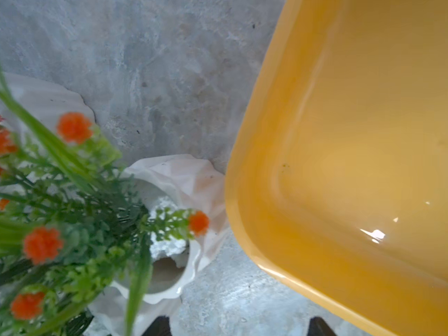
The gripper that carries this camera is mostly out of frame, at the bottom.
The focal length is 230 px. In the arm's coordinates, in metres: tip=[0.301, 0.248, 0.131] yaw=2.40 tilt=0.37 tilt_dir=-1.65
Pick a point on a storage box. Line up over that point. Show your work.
Storage box: at (428, 132)
Spot straight below the gripper: (262, 277)
Gap right in the picture: about 0.109 m
Gap up in the picture: about 0.081 m
Picture right, in the arm's axes = (cos(yaw), sin(yaw)) = (cos(2.40), sin(2.40)) = (-0.737, 0.675)
Picture up, in the arm's axes = (-sin(yaw), cos(yaw)) = (-0.675, -0.737)
Move = gap right * picture right + gap up * picture up = 0.109 * (-0.737, 0.675) + 0.081 * (-0.675, -0.737) = (-0.135, 0.014) m
Target = tip + move = (0.301, 0.248) + (-0.135, 0.014) = (0.166, 0.262) m
Length of the move = sqrt((-0.135)^2 + 0.014^2) = 0.136 m
Lined up already (within 0.02 m)? 0.136 >= 0.02, so no
